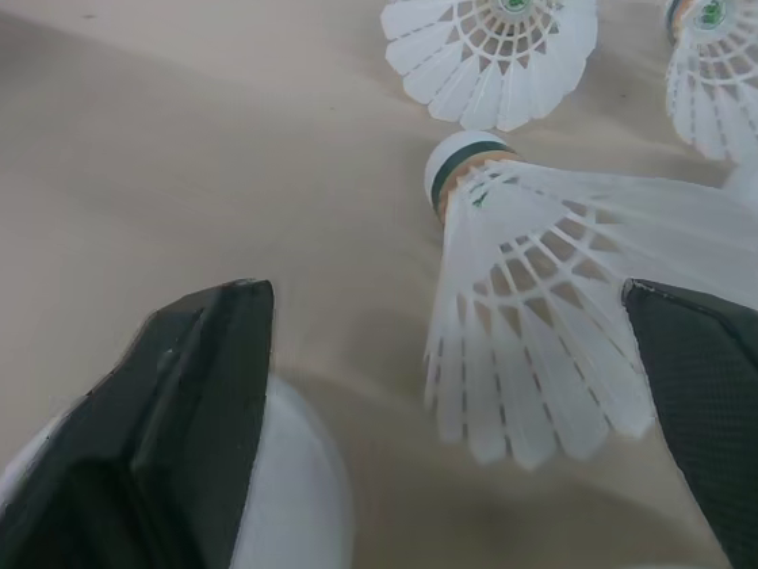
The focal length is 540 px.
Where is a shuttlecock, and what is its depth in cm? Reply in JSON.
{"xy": [490, 16], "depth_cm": 17.8}
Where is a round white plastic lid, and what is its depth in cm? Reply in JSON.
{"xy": [463, 138], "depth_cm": 15.2}
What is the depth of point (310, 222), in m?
0.153
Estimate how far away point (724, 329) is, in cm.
7.2
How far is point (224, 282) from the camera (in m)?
0.139
